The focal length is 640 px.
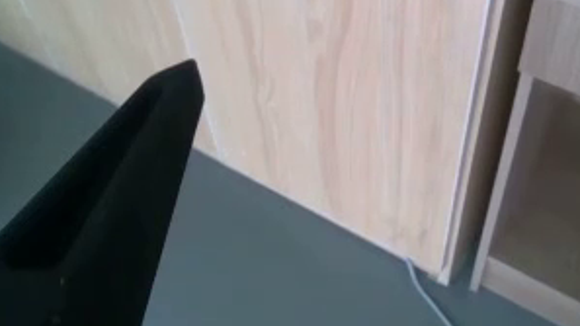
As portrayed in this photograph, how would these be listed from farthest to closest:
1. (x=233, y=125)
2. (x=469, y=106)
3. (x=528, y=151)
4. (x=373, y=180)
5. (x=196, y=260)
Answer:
(x=196, y=260) > (x=233, y=125) > (x=373, y=180) > (x=528, y=151) > (x=469, y=106)

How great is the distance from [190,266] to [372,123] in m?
0.452

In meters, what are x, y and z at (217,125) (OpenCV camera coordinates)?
(-0.108, -0.059, 1.021)

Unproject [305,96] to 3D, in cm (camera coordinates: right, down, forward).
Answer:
(2.2, -8.5, 82.5)

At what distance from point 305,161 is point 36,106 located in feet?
1.985

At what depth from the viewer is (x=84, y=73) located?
1.178m

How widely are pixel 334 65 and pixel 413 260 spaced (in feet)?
1.250

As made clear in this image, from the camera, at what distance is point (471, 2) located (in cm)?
56.5

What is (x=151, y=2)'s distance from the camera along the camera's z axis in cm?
87.8

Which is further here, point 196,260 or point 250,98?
point 196,260

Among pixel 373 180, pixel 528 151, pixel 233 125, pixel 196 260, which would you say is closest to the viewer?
pixel 528 151

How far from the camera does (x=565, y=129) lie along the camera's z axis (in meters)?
1.027

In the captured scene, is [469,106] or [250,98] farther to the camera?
[250,98]

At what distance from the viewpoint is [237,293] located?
1.059 meters

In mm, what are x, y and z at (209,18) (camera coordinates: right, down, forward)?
(-99, -183, 822)

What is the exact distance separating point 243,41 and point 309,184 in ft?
0.887

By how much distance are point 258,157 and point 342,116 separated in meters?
0.243

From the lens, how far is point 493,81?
2.135ft

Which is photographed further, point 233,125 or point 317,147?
point 233,125

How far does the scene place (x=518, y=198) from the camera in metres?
0.937

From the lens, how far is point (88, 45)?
108.6cm

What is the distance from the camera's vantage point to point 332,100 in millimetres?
798

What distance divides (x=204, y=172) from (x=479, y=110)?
62.0 cm
